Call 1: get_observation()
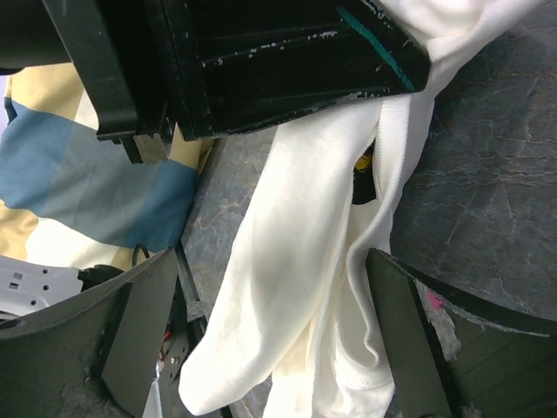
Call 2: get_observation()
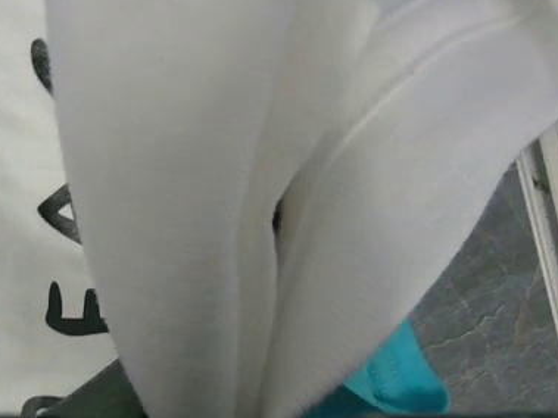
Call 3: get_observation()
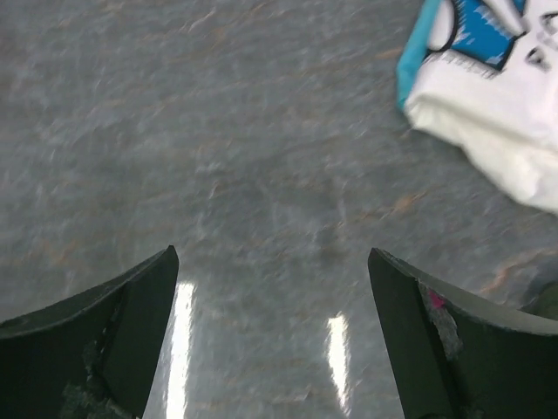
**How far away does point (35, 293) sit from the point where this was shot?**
35.1 cm

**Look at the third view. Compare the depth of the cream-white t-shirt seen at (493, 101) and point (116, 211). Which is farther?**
Point (116, 211)

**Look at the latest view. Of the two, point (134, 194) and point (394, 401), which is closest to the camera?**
Point (394, 401)

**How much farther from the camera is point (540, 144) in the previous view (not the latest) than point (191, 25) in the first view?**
15.9 cm

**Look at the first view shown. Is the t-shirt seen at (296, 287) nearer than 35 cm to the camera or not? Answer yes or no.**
Yes

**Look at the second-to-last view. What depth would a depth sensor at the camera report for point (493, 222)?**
23.7 cm

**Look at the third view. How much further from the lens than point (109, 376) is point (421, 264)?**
24.2 cm

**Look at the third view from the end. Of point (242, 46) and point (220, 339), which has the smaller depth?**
Point (242, 46)

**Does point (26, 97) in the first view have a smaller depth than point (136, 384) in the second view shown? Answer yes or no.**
No

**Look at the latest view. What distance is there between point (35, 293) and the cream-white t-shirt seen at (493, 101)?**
48.0 cm

